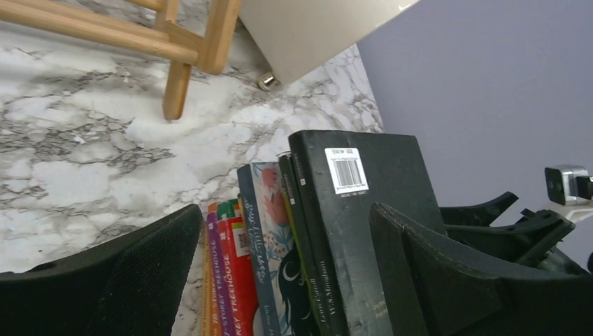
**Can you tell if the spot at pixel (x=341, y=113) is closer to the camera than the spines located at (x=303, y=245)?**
no

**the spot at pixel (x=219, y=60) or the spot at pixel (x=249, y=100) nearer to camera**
the spot at pixel (x=219, y=60)

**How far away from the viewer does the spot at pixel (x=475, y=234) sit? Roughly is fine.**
311 millimeters

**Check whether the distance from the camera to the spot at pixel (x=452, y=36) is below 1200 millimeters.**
yes

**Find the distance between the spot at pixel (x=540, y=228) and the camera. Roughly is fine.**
287 millimeters

